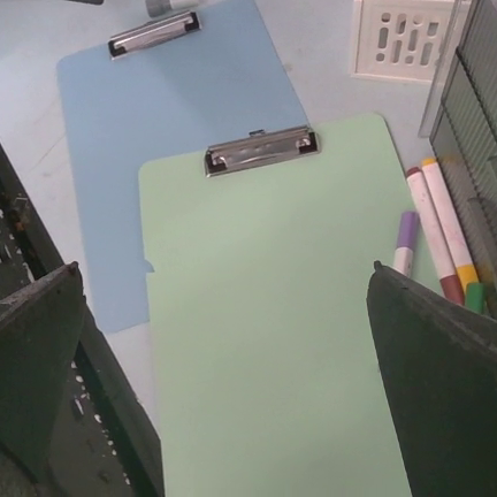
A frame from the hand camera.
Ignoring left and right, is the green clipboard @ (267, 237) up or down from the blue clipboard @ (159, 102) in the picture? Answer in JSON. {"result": "down"}
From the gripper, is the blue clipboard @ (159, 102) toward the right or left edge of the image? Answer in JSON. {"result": "left"}
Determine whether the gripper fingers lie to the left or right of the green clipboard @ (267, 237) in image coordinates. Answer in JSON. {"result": "left"}
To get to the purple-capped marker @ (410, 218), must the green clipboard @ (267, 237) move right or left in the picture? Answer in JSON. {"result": "right"}
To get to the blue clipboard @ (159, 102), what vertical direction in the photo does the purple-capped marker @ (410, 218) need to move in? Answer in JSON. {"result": "up"}
